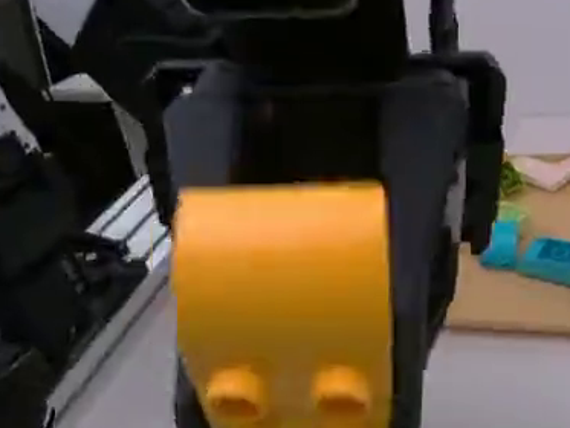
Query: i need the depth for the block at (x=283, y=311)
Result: 3.3in
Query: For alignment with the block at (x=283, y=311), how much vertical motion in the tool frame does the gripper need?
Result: up by 0.6in
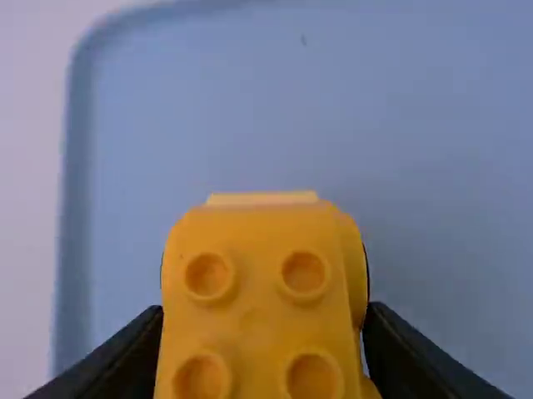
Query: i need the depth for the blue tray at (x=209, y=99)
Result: 6.5in
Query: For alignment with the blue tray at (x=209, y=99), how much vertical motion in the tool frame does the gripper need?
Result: up by 1.9in
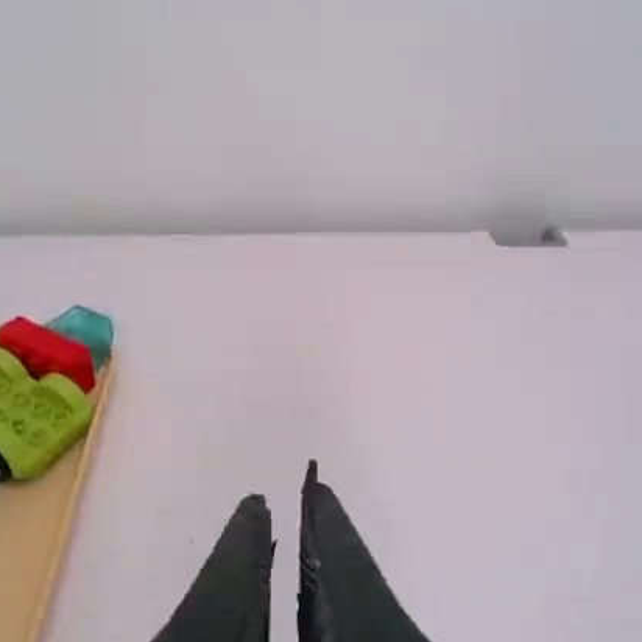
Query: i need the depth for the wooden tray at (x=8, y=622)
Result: 10.3in
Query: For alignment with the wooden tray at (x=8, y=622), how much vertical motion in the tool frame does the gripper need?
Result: down by 6.6in
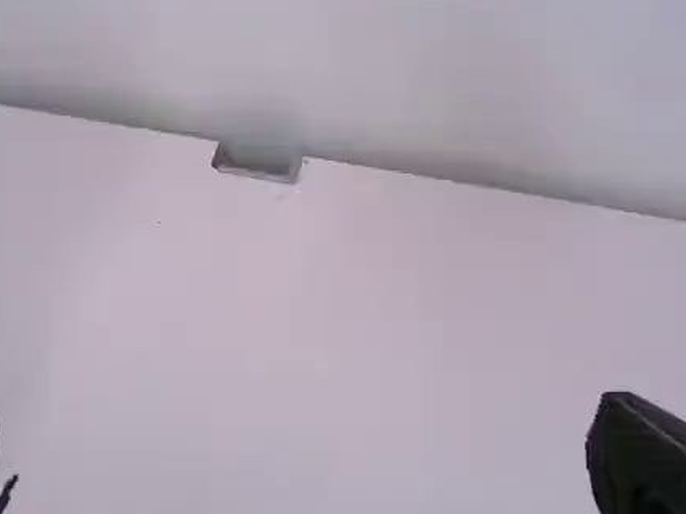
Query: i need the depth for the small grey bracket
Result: 19.5in
